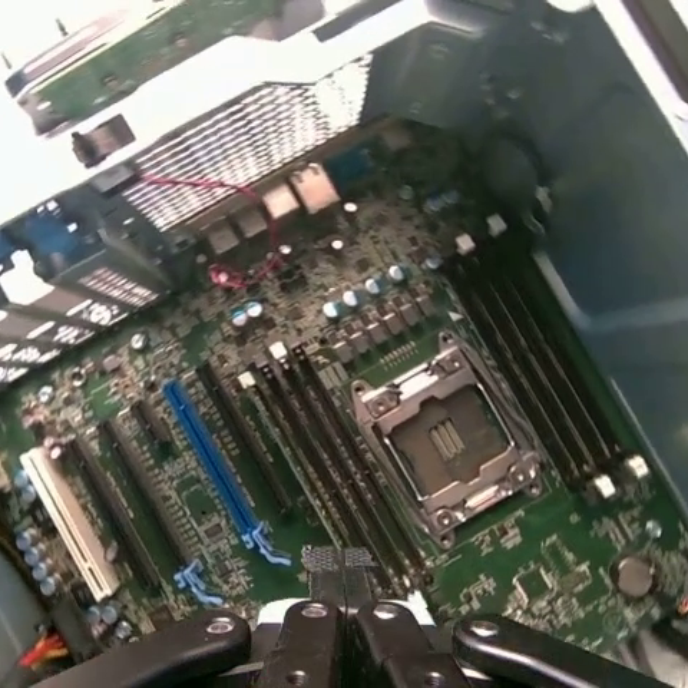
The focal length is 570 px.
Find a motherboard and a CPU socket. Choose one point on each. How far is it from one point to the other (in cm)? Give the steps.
Motherboard: at (393, 400), depth ≈ 30.6 cm
CPU socket: at (453, 443), depth ≈ 30.7 cm
Difference across the image ≈ 4.1 cm
Depth difference = 30.7 - 30.6 = 0.1 cm
Distance = √(difference across the image² + depth difference²) = √(4.1² + 0.1²) = 4.1 cm
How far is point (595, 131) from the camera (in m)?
0.213
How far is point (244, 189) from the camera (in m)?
0.280
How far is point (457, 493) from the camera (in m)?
0.301
